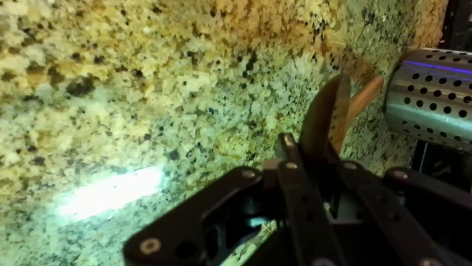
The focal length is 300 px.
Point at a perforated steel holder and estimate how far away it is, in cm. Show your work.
Pixel: (449, 101)
Edge pixels: (447, 146), (456, 51)
Span in the image = √((456 - 447)² + (146 - 51)²) = 95 px
True span ≈ 11.1 cm
Depth = focal length × true span / span in the image = 300 × 11.1 / 95 = 35.1 cm
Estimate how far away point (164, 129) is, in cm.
22.2
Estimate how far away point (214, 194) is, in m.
0.105
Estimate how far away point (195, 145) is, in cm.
24.2
